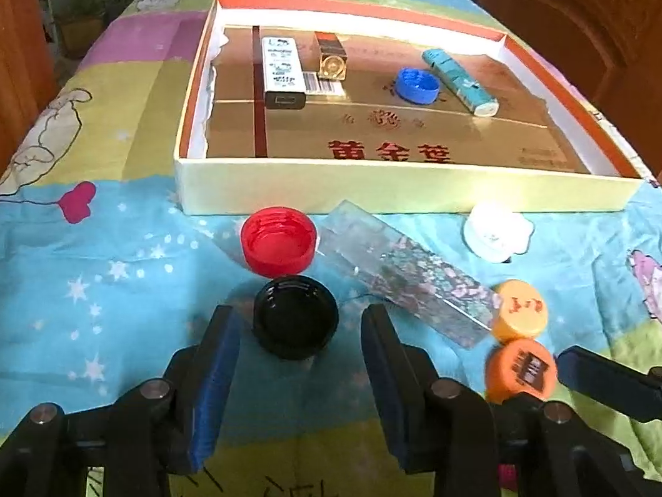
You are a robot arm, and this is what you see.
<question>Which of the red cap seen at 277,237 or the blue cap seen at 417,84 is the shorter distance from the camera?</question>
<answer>red cap</answer>
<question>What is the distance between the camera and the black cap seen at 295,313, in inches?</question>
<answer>5.3</answer>
